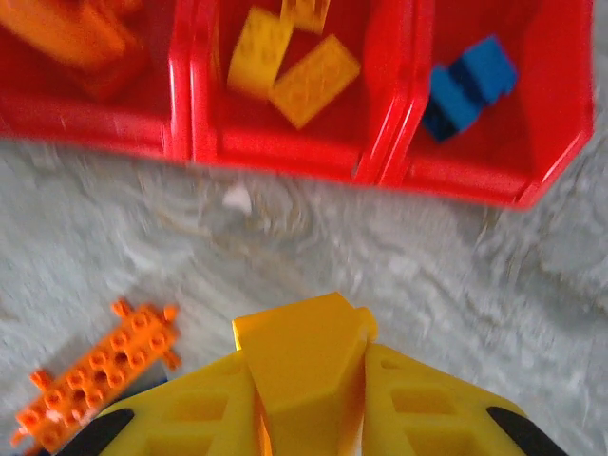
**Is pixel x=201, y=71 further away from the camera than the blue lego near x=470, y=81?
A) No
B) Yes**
A)

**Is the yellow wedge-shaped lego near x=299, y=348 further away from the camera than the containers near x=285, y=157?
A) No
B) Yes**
A)

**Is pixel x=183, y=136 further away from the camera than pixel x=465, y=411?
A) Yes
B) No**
A)

